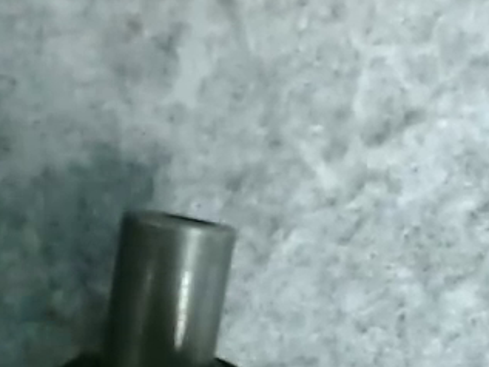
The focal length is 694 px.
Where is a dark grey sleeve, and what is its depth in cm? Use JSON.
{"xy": [165, 323], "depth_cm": 11.1}
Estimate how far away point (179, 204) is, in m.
0.139
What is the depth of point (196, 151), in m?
0.142
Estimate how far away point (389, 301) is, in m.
0.151
